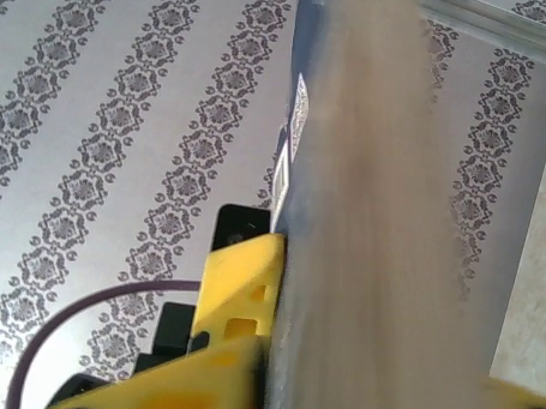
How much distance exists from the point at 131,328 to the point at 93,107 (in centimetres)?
32.9

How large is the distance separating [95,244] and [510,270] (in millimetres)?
597

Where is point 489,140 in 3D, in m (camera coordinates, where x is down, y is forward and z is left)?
(-0.099, 0.706, -0.336)

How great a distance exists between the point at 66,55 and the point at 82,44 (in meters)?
0.029

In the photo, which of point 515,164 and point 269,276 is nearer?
point 269,276

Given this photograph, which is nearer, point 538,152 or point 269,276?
point 269,276

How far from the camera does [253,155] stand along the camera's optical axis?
70.8 cm

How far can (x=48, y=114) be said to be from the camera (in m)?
0.721

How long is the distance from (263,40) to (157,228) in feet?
1.095

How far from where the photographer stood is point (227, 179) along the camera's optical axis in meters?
0.702

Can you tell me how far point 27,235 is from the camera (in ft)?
2.273

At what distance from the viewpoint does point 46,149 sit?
2.338 ft

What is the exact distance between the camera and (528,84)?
71.9 centimetres

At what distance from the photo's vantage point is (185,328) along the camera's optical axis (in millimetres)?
212

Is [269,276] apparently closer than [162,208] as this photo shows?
Yes

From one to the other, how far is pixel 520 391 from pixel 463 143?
0.700 metres

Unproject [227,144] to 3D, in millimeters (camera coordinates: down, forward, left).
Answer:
(-90, 711, 67)

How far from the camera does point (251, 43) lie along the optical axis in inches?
29.09

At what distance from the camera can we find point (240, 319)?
0.153 m

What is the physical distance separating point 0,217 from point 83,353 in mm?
227

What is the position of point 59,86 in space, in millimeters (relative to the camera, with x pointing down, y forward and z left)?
(-179, 728, 323)
